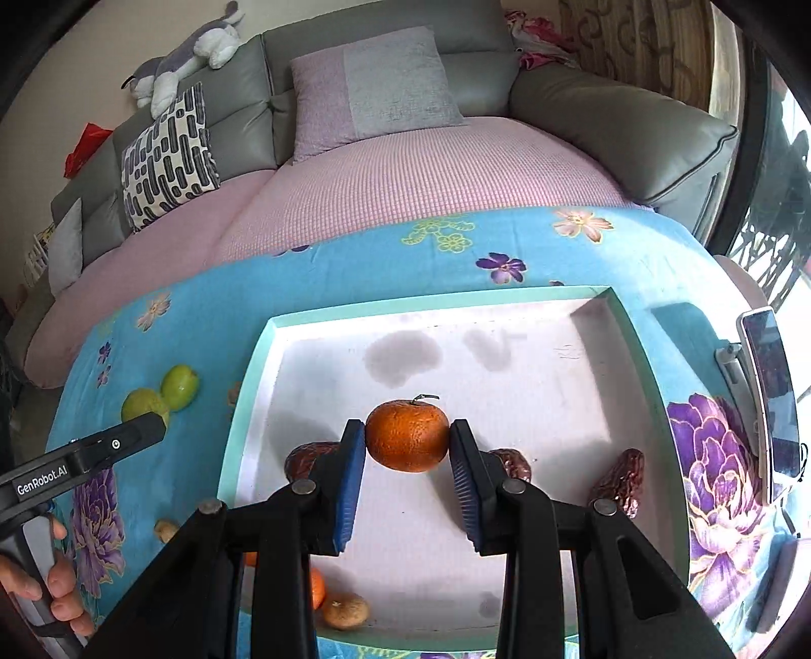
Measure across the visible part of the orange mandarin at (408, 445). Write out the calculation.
Physical size ≈ 3.0 cm
Opposite edges: (408, 399), (408, 472)
Size in the image = 472 - 399 = 73 px
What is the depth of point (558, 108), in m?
0.472
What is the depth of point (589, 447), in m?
0.172
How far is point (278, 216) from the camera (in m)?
0.450
